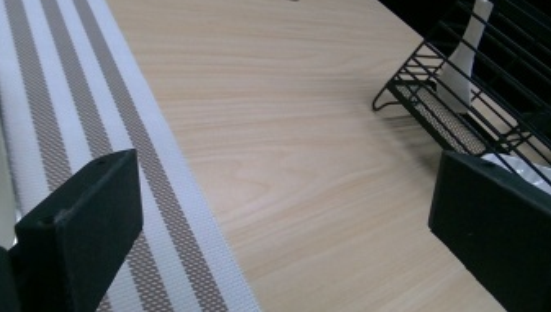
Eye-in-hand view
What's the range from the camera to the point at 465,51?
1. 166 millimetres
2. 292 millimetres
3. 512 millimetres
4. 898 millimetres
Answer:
2
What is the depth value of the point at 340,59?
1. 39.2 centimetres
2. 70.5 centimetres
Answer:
1
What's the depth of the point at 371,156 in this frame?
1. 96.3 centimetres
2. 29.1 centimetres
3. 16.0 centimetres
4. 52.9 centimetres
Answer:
2
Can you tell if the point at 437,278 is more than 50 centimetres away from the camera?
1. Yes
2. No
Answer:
2
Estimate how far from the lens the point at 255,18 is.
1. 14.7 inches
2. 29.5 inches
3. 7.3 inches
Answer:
1
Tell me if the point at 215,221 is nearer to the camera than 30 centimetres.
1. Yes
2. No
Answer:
1
